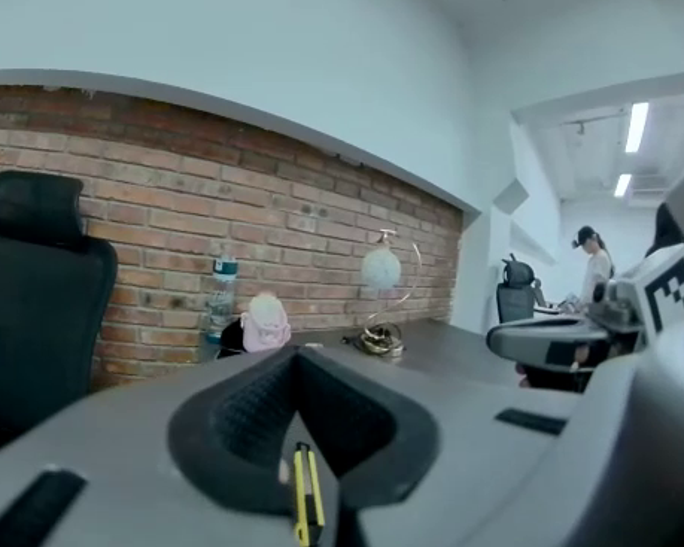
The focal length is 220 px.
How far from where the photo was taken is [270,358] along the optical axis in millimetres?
94

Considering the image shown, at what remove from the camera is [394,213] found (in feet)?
3.357

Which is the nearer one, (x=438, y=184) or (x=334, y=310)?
(x=334, y=310)

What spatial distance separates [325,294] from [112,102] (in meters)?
0.974

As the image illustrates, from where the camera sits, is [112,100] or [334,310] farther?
[334,310]

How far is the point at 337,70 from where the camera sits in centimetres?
59.7

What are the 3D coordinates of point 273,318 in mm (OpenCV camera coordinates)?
(-173, 119, 564)

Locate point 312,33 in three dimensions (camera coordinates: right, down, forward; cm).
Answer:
(-6.3, -82.5, 51.5)

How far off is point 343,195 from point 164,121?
67.5cm

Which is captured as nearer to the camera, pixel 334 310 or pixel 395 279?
pixel 395 279

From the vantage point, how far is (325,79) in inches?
22.72

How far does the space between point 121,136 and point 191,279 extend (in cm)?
48.1

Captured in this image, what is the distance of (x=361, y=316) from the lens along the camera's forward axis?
3.234ft

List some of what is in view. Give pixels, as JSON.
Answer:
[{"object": "knife", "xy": [307, 492]}]

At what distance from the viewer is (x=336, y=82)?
1.972 ft

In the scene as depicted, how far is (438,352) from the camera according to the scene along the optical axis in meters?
0.825

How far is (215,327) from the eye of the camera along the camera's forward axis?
0.563m

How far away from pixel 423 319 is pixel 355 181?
83.7cm
